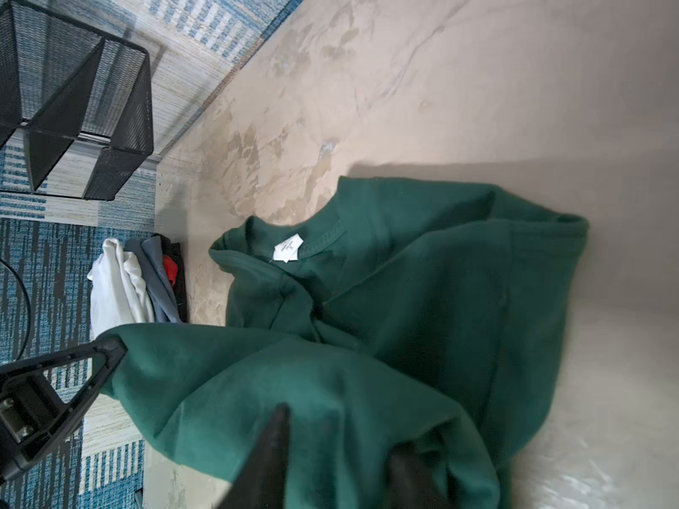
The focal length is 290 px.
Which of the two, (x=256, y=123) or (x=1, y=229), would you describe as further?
(x=1, y=229)

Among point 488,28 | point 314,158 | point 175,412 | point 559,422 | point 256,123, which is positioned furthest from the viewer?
point 256,123

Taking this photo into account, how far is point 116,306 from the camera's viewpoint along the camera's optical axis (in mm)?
420

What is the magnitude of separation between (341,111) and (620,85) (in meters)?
0.157

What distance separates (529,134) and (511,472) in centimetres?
14.4

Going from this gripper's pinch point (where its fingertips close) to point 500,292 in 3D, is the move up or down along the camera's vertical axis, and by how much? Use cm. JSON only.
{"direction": "up", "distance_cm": 3.4}

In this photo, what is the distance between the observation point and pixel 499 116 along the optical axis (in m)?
0.141

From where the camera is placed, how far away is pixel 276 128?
28.7 cm

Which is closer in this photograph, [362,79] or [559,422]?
[559,422]

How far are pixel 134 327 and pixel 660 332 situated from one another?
0.302 metres

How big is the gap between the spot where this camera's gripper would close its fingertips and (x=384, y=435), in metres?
0.021

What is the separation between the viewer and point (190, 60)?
0.379m

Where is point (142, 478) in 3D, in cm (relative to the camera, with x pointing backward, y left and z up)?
(-67.4, 47.2, -50.1)

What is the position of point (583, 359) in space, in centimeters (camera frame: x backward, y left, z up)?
(-11.6, -9.6, -3.9)

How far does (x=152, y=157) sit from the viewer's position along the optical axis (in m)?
0.651

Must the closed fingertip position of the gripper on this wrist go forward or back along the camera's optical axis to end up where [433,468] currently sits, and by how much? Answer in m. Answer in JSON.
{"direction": "back", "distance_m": 0.027}

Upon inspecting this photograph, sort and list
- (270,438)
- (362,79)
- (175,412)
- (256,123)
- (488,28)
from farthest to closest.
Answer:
(256,123), (362,79), (175,412), (488,28), (270,438)

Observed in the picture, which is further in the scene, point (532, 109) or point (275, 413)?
point (532, 109)

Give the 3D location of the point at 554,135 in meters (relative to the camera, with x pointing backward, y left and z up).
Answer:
(-0.125, -0.093, 0.048)

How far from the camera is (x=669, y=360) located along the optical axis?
3.96 inches

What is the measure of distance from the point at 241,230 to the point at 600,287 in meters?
0.275

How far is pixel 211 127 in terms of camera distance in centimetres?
41.5

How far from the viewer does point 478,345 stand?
0.130m

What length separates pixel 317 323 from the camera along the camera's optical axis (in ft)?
0.655

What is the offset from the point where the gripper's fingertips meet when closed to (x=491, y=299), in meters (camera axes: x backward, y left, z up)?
(-0.033, -0.070, 0.031)

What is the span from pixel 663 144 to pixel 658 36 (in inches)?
1.47

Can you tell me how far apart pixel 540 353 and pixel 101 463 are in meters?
0.884
